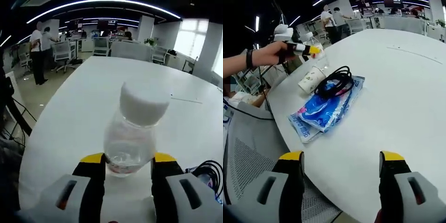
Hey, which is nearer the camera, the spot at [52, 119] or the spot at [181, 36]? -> spot at [52, 119]
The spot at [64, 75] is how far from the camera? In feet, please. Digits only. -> 7.3
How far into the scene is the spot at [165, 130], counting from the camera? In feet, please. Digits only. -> 0.8
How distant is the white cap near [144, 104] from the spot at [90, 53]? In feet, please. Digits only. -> 16.8
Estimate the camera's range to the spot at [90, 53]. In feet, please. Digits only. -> 13.6
